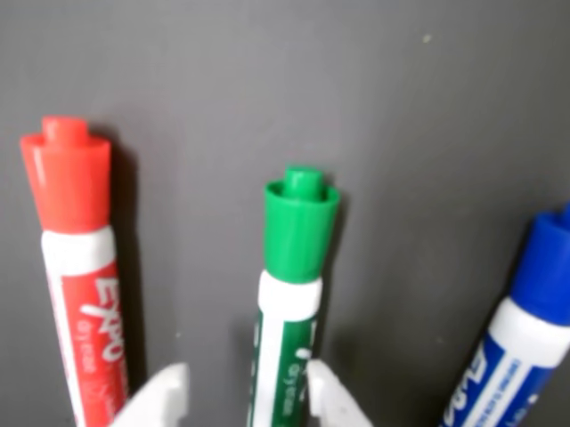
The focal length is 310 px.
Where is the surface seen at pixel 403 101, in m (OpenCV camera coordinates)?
(0.029, -0.028, 0.075)

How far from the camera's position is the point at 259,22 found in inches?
2.87

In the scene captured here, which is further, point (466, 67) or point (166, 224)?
point (166, 224)

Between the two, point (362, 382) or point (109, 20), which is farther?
point (362, 382)

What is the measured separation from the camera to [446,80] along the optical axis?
7.1cm

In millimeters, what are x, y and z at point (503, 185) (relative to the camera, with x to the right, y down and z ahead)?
(55, -8, 77)

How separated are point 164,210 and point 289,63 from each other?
56 mm

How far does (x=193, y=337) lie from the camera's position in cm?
11.4

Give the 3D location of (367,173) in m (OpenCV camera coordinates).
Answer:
(0.022, -0.012, 0.083)

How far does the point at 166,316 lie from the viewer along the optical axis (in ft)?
0.366

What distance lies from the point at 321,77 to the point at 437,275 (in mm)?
64

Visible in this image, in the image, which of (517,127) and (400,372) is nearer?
(517,127)

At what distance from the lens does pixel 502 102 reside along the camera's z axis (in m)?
0.071

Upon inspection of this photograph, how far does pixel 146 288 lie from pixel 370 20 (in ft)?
0.340

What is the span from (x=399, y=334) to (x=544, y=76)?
0.079 meters

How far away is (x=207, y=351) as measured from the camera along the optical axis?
11.5cm

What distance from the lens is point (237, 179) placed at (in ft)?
0.290

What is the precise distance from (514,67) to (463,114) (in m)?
0.013

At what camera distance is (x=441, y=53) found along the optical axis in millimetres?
69

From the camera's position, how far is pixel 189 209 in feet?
0.309

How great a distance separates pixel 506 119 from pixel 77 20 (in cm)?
10.8
